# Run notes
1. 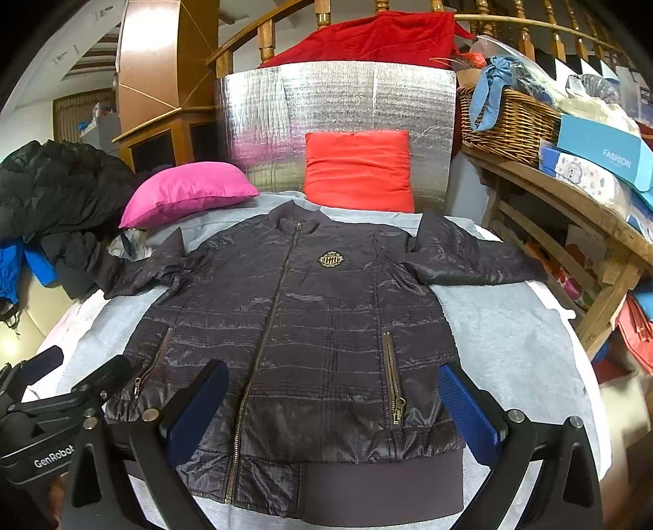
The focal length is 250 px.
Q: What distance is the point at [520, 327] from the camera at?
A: 12.6 inches
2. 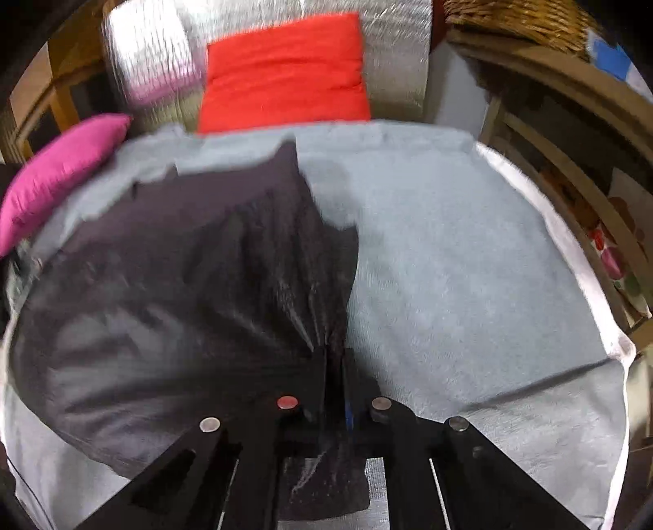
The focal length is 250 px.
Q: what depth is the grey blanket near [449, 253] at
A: 8.1 inches
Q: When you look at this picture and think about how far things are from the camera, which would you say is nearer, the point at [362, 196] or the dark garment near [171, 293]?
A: the dark garment near [171, 293]
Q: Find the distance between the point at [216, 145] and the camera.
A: 14.6 inches
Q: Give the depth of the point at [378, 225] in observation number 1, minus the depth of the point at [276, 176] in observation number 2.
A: 12.5 inches
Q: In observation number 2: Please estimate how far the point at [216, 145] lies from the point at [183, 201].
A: 9.0 inches
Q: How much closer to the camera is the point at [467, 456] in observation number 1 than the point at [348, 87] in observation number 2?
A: 8.6 inches
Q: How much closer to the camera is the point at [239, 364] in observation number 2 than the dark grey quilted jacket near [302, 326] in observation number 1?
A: 8.0 inches
